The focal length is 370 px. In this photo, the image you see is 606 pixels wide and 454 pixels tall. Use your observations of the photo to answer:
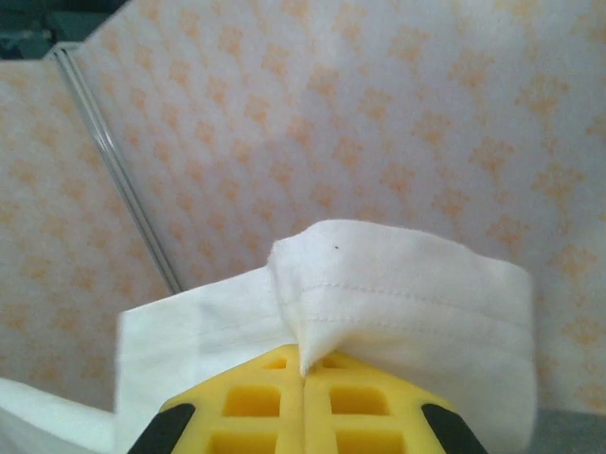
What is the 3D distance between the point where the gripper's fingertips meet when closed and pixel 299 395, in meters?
0.027

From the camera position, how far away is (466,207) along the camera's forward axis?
0.573 meters

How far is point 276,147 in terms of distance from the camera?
0.687 m

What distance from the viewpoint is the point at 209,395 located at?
0.067m

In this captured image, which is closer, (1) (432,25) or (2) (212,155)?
(1) (432,25)

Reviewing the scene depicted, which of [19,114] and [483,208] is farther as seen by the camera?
[19,114]

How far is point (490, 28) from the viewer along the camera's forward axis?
46.9cm

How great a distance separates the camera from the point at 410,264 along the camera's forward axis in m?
0.088

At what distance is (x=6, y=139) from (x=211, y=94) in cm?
41.8

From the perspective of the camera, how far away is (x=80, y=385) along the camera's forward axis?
763mm

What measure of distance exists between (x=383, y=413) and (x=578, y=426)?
734mm

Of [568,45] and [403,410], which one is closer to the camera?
[403,410]

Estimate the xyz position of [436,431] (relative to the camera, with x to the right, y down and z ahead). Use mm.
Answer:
(20, 32, 57)

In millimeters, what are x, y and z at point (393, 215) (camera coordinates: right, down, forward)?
(148, -15, 634)

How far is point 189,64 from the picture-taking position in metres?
0.700

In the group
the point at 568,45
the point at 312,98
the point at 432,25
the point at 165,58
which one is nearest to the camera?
the point at 568,45

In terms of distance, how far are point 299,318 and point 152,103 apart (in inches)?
32.34

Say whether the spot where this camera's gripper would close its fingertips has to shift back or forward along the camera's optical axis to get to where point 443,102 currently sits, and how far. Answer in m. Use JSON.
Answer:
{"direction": "forward", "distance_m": 0.436}

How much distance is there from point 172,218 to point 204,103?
31.4 centimetres

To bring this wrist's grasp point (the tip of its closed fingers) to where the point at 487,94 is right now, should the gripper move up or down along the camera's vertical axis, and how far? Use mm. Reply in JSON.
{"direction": "up", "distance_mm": 212}

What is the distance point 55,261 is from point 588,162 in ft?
3.094

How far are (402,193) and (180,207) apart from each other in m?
0.526

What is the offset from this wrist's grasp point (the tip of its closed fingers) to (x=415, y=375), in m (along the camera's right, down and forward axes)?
(0.028, 0.005, 0.003)

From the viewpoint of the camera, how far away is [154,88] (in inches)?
30.03

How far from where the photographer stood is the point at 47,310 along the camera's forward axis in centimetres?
73.4

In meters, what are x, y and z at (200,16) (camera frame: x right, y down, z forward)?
(-0.189, -0.368, 0.651)

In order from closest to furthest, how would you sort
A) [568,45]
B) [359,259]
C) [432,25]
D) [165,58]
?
1. [359,259]
2. [568,45]
3. [432,25]
4. [165,58]
